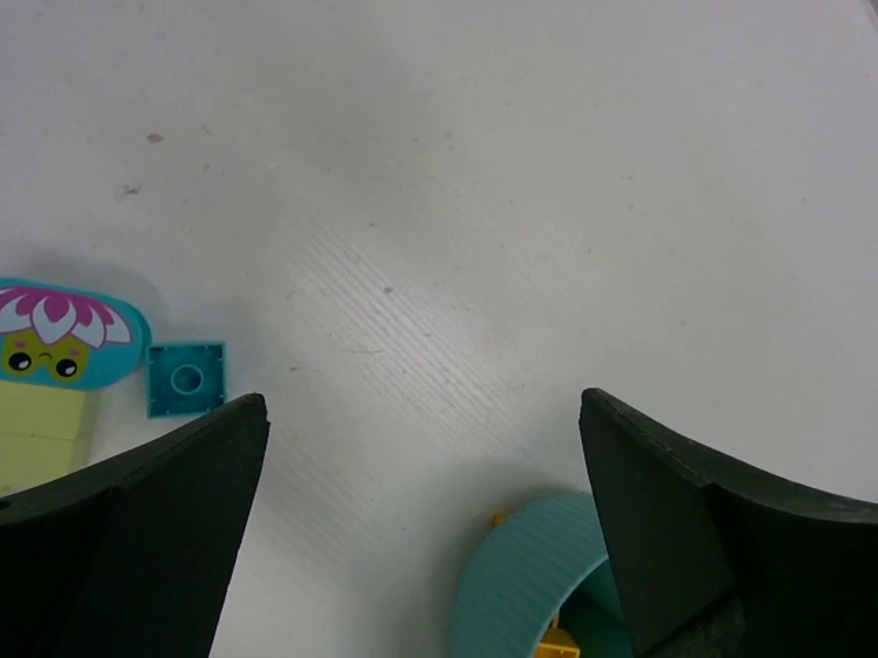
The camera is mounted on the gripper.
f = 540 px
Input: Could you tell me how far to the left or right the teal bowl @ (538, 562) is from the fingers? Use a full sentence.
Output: Compared with the fingertips, the teal bowl @ (538, 562) sits off to the side by 48 millimeters to the right.
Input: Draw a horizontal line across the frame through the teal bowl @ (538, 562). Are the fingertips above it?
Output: Yes.
